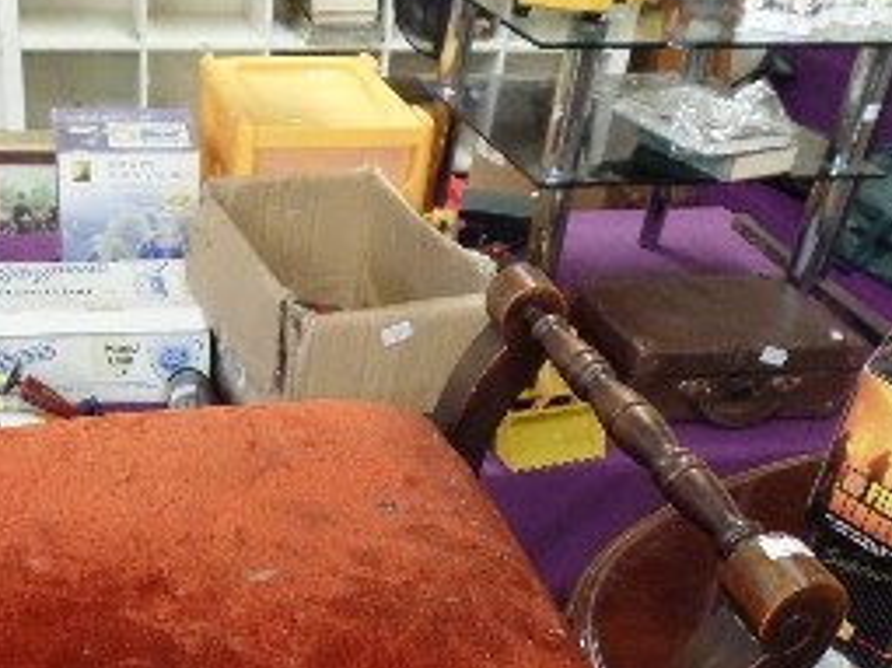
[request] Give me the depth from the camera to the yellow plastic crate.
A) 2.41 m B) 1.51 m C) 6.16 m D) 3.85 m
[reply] A
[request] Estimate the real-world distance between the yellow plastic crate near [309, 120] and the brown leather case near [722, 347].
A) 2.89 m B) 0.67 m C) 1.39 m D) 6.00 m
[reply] B
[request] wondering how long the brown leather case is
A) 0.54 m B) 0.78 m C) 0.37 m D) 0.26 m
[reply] C
